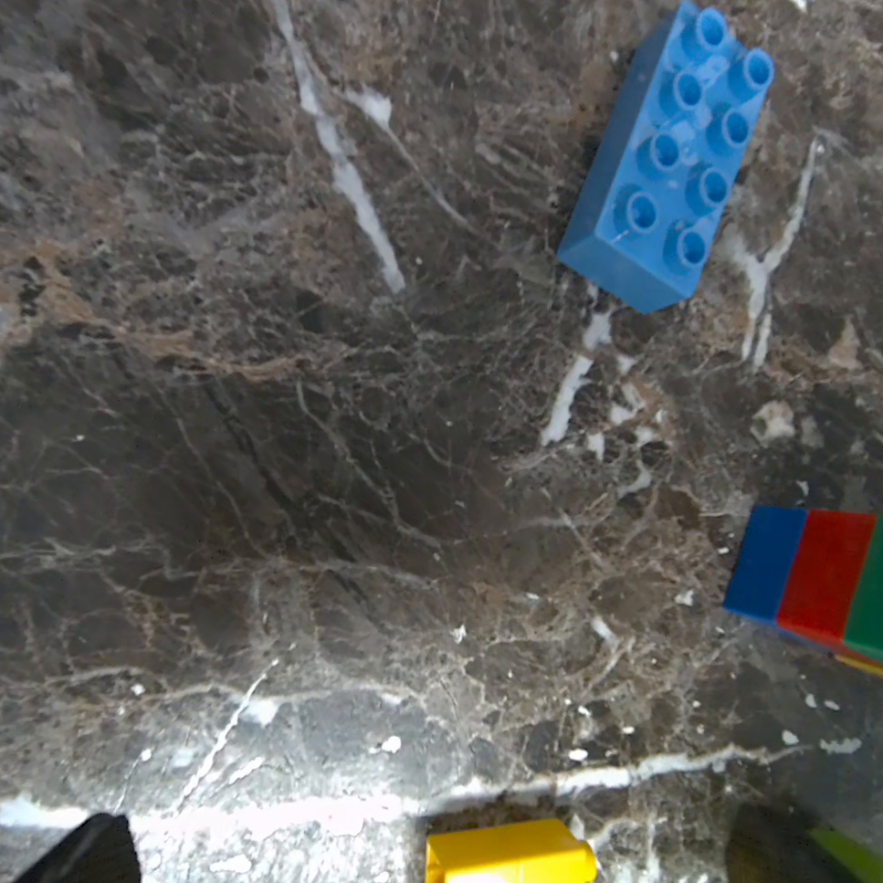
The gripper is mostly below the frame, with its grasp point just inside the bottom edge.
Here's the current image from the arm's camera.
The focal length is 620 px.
horizontal and vertical end effector correction for the blue brick at (665, 155): 6 cm right, 9 cm up
the blue brick at (665, 155) depth from viewpoint: 15 cm
